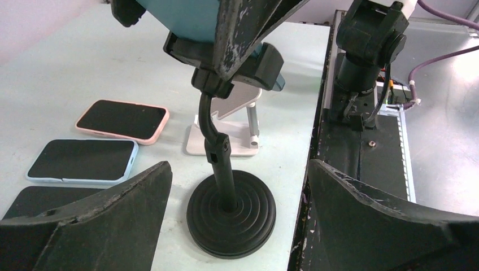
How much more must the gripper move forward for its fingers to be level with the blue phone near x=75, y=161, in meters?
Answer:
0.120 meters
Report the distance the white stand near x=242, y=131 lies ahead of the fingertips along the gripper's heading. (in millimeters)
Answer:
175 millimeters
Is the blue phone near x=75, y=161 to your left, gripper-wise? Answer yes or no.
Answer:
Yes
